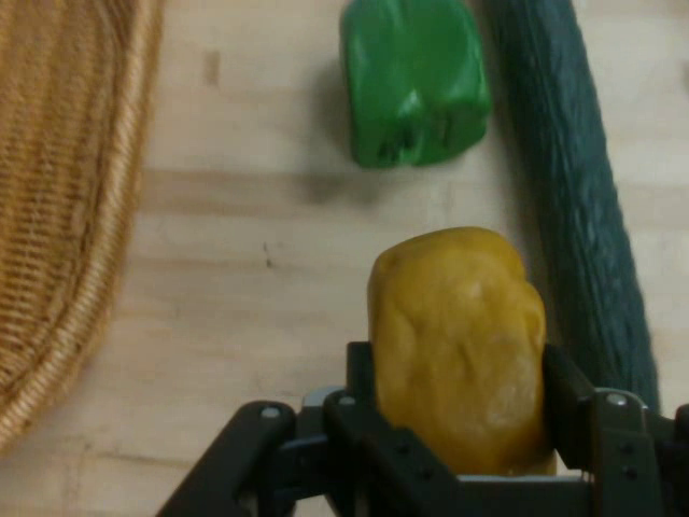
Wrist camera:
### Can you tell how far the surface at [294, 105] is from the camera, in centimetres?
33.2cm.

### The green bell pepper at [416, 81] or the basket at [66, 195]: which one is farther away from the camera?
The basket.

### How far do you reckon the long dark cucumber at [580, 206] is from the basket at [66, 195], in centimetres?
23.9cm.

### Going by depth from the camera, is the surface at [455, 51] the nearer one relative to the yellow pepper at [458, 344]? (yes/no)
No.

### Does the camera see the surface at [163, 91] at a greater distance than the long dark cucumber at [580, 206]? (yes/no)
Yes.

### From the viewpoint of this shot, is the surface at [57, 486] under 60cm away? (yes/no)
Yes.

